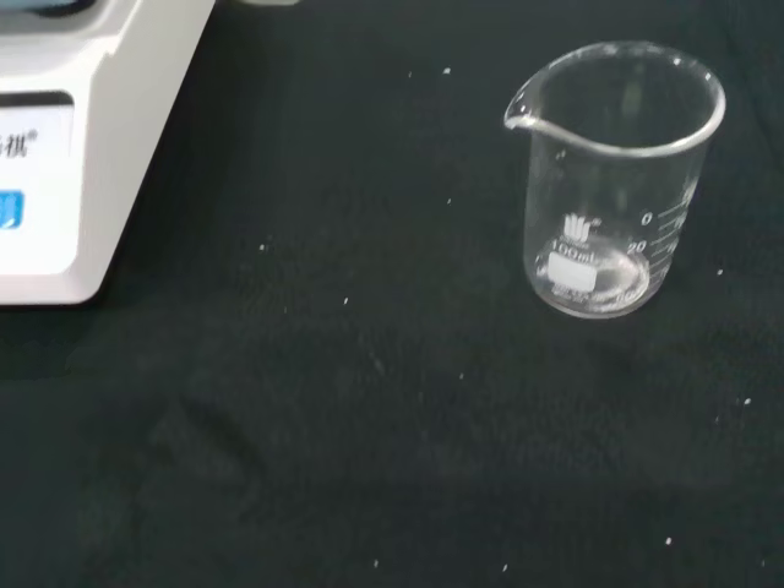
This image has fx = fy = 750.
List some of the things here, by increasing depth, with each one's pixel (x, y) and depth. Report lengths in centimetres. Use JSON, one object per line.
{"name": "clear glass beaker", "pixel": [621, 132], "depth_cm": 24.5}
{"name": "white digital scale", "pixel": [87, 97], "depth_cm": 26.1}

